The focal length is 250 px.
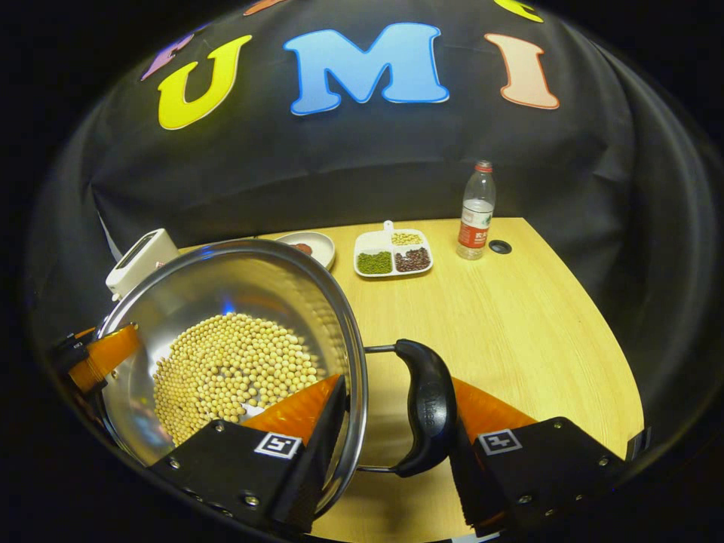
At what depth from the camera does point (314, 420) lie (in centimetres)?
8.3

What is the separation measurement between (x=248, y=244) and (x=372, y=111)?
0.442 meters

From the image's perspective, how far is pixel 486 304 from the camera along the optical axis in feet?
1.221

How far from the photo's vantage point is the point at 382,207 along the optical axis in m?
0.593

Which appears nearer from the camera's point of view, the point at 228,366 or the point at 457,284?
the point at 228,366

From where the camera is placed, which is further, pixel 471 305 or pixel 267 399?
pixel 471 305

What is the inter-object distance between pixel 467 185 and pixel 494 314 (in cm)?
27.1

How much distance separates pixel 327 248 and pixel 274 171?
0.852ft

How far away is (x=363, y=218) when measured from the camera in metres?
0.619

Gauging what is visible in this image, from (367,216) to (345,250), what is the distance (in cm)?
13.3

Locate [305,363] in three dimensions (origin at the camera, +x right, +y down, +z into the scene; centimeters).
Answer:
(-4.5, 8.0, 17.3)

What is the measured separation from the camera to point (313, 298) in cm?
16.5

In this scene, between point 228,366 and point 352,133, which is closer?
point 228,366

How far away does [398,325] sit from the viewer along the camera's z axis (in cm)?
37.1

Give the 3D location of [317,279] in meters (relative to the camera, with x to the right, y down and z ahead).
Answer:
(-0.028, 0.005, 0.149)

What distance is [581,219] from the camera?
18.66 inches

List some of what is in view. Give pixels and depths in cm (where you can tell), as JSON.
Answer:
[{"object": "water bottle", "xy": [476, 212]}, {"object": "pot", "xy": [232, 286], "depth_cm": 21.0}]

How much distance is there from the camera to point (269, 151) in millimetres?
481
